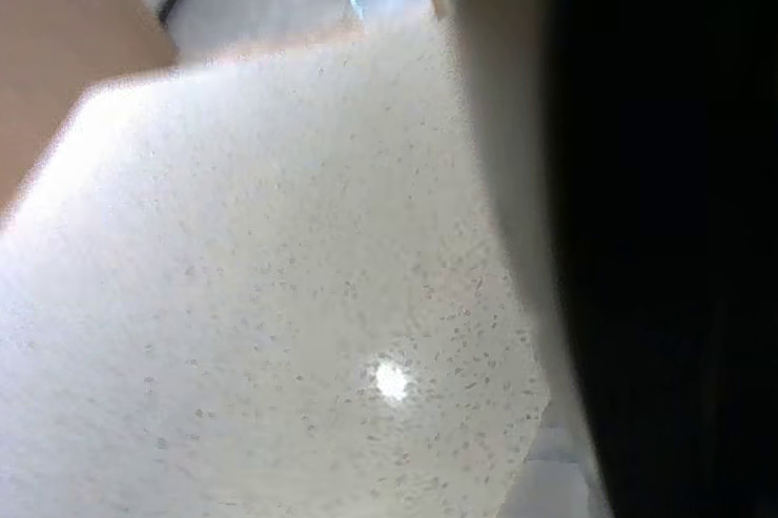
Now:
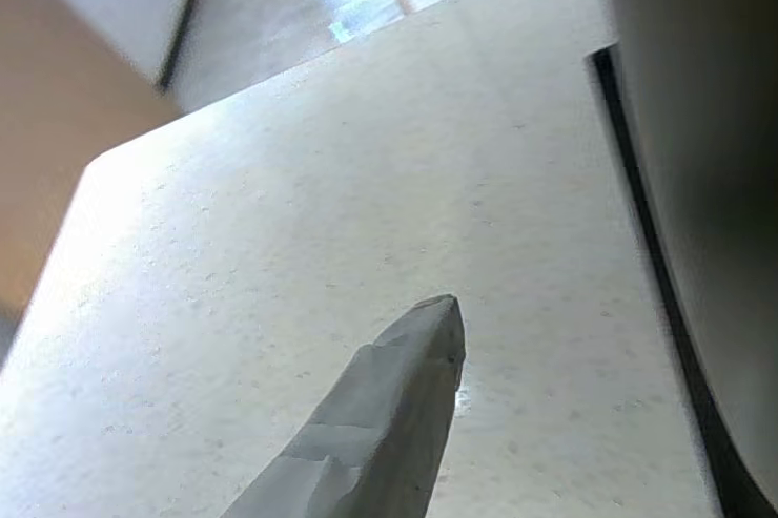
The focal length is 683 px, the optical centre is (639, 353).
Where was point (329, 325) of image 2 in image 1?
[338, 316]
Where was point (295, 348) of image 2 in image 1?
[297, 336]
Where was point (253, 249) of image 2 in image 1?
[261, 219]
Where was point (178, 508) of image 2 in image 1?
[140, 497]
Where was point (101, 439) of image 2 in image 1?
[60, 404]
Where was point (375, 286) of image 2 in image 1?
[394, 281]
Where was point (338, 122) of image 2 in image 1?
[370, 96]
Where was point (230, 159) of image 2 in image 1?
[246, 116]
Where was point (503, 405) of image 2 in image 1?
[527, 437]
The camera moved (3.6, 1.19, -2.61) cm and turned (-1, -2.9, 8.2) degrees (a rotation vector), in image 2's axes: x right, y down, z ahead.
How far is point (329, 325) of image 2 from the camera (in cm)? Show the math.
In image 1: (338, 316)
Lens distortion: small
Without the rotation = (338, 316) rotated by (1, 2.9, -8.2) degrees = (375, 345)
Shift in x = 375 - 329 = 46 px
Pixels from centre = 375 - 639 = -264 px
Depth = (focal length * move right - pixels from centre * move ahead) / shift = (683 * 3.6 - (-264) * (-2.61)) / 46 = (2458.8 - 689.04) / 46 = 1769.76 / 46 = 38.5 cm
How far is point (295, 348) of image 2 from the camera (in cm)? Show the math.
In image 1: (297, 336)
Lens distortion: small
Without the rotation = (297, 336) rotated by (1, 2.9, -8.2) degrees = (339, 370)
Shift in x = 339 - 295 = 44 px
Pixels from centre = 339 - 639 = -300 px
Depth = (focal length * move right - pixels from centre * move ahead) / shift = (683 * 3.6 - (-300) * (-2.61)) / 44 = (2458.8 - 783) / 44 = 1675.8 / 44 = 38.1 cm
